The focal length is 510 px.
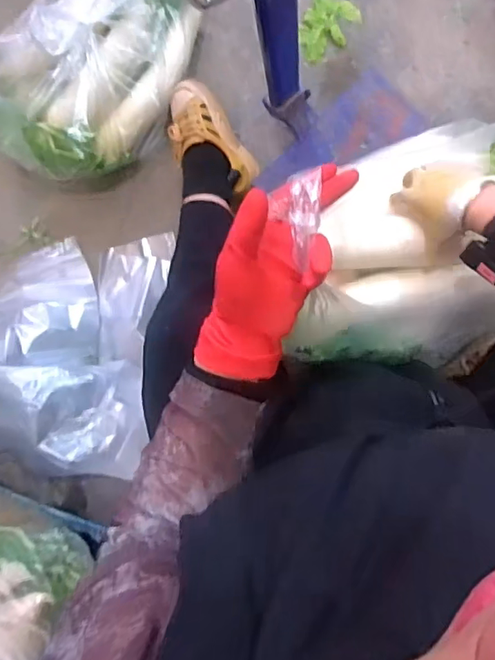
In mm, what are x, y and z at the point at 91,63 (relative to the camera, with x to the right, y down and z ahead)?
(-259, -453, 832)

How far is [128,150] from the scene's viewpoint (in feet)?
2.931

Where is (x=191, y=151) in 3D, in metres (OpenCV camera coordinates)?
(-0.092, -0.308, 0.841)

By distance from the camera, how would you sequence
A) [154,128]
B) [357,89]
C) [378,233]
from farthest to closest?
1. [154,128]
2. [357,89]
3. [378,233]

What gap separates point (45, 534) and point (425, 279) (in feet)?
1.956

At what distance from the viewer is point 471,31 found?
2.799ft

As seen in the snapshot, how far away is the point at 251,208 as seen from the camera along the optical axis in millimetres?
357

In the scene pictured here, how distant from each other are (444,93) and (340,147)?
25.1 cm

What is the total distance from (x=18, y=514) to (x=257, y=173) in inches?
24.53

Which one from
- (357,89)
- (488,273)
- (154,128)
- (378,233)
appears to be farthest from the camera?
(154,128)

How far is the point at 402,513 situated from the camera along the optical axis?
30.1 cm

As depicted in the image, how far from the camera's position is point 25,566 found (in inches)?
27.31

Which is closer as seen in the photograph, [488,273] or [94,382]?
[488,273]

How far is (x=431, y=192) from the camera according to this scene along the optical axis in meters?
0.572

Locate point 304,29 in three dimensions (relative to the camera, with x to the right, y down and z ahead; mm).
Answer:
(109, -582, 888)

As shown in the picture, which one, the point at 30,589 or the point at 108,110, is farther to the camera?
the point at 108,110

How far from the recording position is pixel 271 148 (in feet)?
3.035

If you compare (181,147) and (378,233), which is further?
(181,147)

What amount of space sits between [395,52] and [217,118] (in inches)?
14.56

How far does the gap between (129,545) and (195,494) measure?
54mm

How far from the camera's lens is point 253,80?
931mm

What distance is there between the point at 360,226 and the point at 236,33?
0.542m

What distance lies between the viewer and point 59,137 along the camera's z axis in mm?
869
